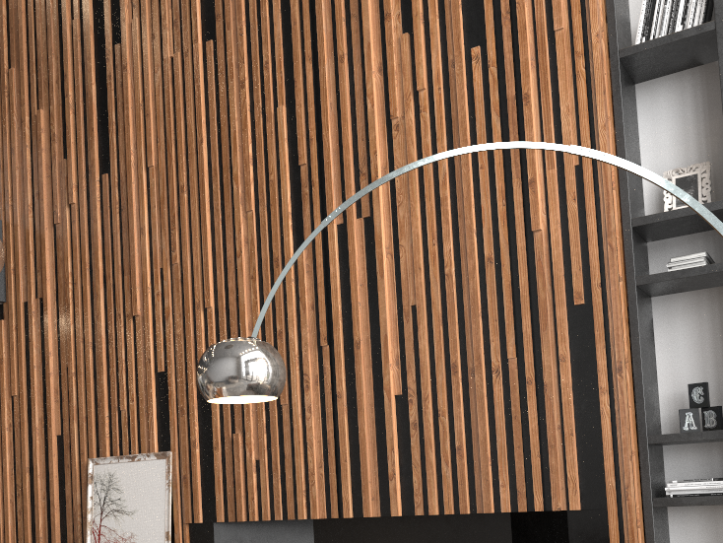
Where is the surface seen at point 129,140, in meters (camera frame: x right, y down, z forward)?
(-1.50, -0.83, 5.77)

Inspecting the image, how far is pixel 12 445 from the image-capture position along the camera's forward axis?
5949 mm

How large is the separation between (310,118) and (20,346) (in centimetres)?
270

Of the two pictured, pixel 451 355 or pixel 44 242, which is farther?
pixel 44 242

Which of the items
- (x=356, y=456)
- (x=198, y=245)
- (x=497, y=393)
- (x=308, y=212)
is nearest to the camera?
(x=497, y=393)

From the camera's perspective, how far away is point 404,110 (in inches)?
189

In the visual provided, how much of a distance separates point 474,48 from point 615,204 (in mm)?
1090

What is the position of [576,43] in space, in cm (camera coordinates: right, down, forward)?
(100, -104, 438)

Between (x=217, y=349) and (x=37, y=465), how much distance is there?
137 inches

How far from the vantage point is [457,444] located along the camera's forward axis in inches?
168

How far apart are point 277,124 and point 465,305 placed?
5.41 feet

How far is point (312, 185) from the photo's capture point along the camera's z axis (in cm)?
499

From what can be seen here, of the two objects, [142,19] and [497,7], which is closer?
[497,7]

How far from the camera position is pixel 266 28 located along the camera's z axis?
537cm

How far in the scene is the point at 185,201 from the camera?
215 inches

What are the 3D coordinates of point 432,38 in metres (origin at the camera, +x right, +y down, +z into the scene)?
(0.36, -1.17, 4.78)

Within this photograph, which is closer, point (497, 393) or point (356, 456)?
point (497, 393)

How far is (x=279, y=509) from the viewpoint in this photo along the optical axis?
4.72m

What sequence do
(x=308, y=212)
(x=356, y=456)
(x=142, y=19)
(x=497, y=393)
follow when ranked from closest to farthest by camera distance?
(x=497, y=393) < (x=356, y=456) < (x=308, y=212) < (x=142, y=19)

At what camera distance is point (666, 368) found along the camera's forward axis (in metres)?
4.34

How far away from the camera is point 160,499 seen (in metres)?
5.11

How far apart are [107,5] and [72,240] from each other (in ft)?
5.12

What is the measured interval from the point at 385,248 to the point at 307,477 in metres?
1.32
